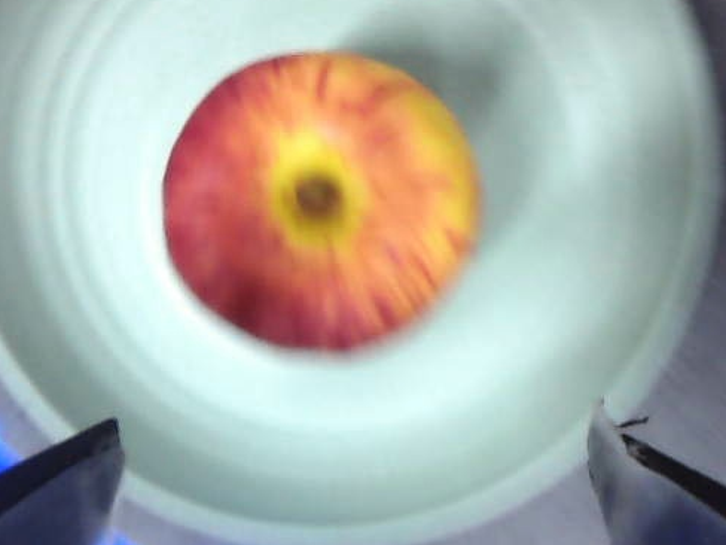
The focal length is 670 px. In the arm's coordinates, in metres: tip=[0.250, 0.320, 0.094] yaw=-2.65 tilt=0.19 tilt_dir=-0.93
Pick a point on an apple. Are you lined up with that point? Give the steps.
Apple: at (323, 185)
Going straight down, the gripper lands at: (367, 347)
Error right in the image ≈ -0.009 m
Error up in the image ≈ 0.049 m
Image right, in the arm's axes = (cos(yaw), sin(yaw)) = (cos(-2.65), sin(-2.65)) = (-0.882, -0.472)
Image up, in the arm's axes = (-sin(yaw), cos(yaw)) = (0.472, -0.882)
Move = error right × image right + error up × image up = -0.009 × (-0.882, -0.472) + 0.049 × (0.472, -0.882) = (0.031, -0.039) m
New position = tip + move = (0.250, 0.320) + (0.031, -0.039) = (0.281, 0.281) m
Length of the move = √(0.031² + (-0.039)²) = 0.050 m
Lined up (within 0.02 m)? 0.050 ≥ 0.02, so no
